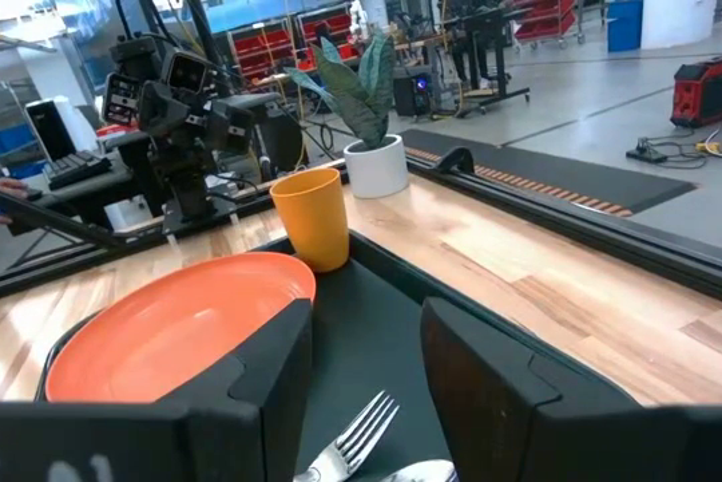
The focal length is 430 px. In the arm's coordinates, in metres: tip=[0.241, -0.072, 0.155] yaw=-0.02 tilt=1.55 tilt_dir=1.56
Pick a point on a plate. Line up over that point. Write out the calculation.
Plate: at (181, 322)
Going straight down, the gripper lands: below the picture
Gap right in the picture ~ -0.209 m
Gap up in the picture ~ 0.307 m
Picture right, in the arm's axes = (cos(yaw), sin(yaw)) = (cos(-0.02), sin(-0.02)) = (1.000, -0.020)
Picture up, in the arm's axes = (-sin(yaw), cos(yaw)) = (0.020, 1.000)
Move = gap right * picture right + gap up * picture up = -0.209 * (1.000, -0.020) + 0.307 * (0.020, 1.000) = (-0.203, 0.311) m
Goal = tip + move = (0.241, -0.072) + (-0.203, 0.311) = (0.038, 0.239) m
Length of the move = sqrt((-0.203)**2 + 0.311**2) = 0.371 m
Lined up before the move (within 0.02 m)? 0.371 >= 0.02, so no
